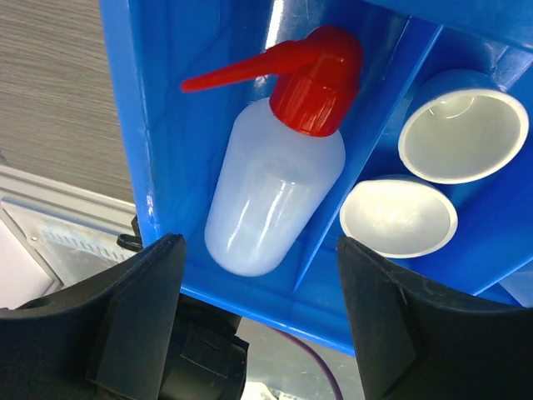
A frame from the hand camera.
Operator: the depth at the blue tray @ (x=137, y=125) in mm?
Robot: 118 millimeters
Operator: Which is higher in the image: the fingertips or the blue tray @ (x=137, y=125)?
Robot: the blue tray @ (x=137, y=125)
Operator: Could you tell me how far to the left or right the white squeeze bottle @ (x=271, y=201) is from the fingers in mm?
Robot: 5 millimeters right
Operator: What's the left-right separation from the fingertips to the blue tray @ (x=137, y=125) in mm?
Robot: 43 millimeters left
